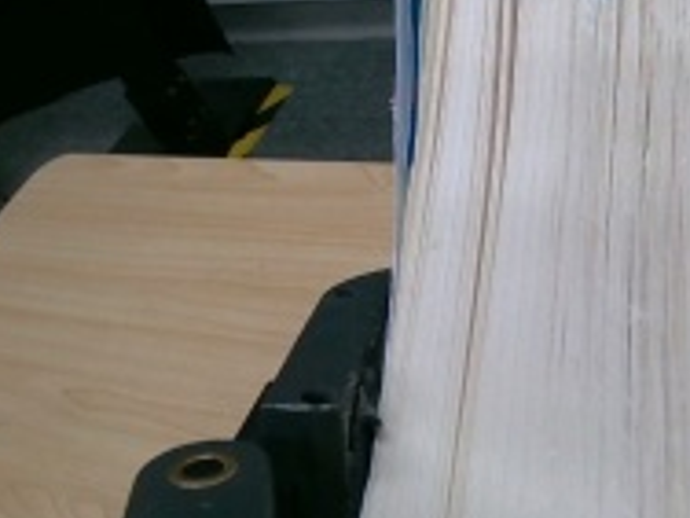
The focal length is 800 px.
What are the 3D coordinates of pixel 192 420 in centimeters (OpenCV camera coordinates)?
(-7.4, 8.1, 41.9)

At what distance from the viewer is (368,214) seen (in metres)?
0.468

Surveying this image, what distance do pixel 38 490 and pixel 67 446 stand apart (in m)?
0.025

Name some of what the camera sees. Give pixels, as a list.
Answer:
- book (589, 321)

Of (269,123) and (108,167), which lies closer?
(108,167)

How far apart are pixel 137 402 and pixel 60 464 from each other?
0.154 ft

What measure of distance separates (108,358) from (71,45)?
51.57 inches

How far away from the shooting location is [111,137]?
175.8 centimetres

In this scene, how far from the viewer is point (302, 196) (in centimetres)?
50.2

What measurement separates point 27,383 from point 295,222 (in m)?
0.174

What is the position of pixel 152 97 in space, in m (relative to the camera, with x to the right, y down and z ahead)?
(-0.357, -0.309, 1.631)

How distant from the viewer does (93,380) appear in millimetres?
466

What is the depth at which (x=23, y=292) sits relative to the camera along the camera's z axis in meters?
0.544

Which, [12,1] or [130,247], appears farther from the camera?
[12,1]

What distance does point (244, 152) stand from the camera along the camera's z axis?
1606 millimetres

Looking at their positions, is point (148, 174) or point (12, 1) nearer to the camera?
point (148, 174)

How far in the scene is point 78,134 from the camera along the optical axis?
1787mm

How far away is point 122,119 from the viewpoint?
70.34 inches
